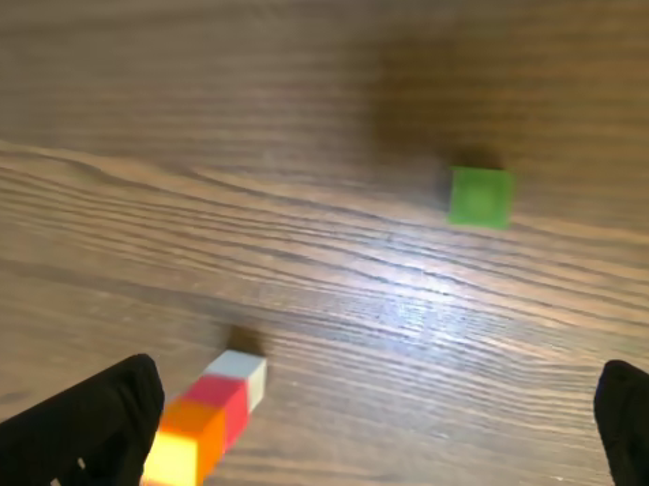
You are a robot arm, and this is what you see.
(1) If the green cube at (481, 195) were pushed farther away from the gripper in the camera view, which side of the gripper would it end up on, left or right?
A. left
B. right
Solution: B. right
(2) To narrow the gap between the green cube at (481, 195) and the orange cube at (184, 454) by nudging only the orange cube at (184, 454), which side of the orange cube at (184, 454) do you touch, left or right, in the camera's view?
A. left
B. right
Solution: A. left
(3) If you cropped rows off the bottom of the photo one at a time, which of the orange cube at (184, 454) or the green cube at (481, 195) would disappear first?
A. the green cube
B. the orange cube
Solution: B. the orange cube
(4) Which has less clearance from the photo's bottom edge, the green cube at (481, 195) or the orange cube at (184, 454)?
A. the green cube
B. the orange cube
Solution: B. the orange cube
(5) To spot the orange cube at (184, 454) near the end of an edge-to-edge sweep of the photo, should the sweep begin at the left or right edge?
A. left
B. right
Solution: B. right
